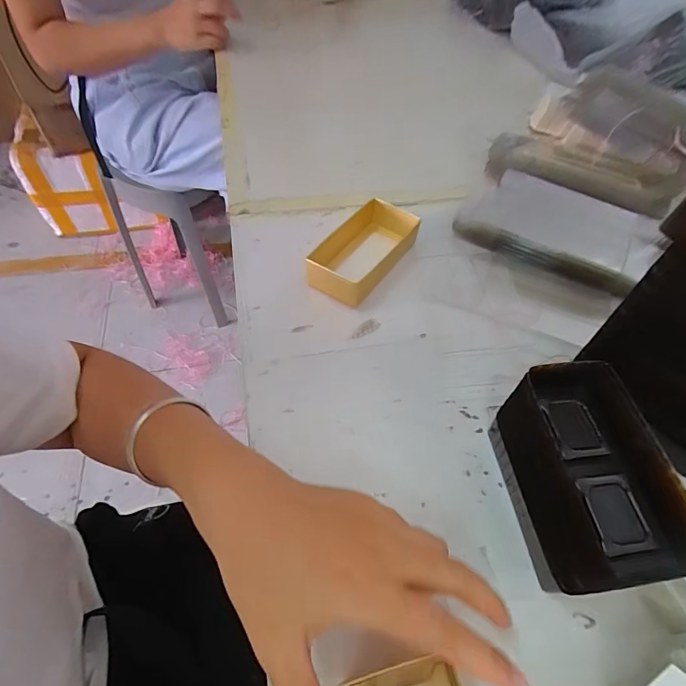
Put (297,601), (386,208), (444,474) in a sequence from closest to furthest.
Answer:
(297,601) → (444,474) → (386,208)

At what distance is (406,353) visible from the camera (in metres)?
0.34

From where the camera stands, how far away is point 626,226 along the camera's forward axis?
39.0 centimetres

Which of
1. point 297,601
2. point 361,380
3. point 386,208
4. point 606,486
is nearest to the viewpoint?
point 297,601

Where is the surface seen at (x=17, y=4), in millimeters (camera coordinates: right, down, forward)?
(-502, -523, 669)

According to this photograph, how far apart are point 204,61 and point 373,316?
798mm

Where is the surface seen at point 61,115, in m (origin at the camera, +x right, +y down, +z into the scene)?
(-0.746, -0.601, 1.131)

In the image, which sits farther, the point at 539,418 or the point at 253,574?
the point at 539,418

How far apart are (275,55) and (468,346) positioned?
727mm

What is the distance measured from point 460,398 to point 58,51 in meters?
1.05

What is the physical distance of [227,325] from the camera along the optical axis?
1.28 meters

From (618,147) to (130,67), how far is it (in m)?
0.86

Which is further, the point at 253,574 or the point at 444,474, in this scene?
the point at 444,474

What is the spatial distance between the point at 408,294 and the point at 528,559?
0.23m

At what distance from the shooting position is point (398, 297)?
14.92 inches

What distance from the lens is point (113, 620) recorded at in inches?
11.89

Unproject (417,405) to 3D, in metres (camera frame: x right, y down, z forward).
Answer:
(0.058, 0.049, 0.309)

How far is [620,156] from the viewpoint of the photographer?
1.537 ft

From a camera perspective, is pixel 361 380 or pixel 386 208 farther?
pixel 386 208

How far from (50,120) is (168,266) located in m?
0.48

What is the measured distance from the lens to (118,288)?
1365 millimetres

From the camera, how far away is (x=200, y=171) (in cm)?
85.5

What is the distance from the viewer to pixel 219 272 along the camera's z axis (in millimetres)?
1455
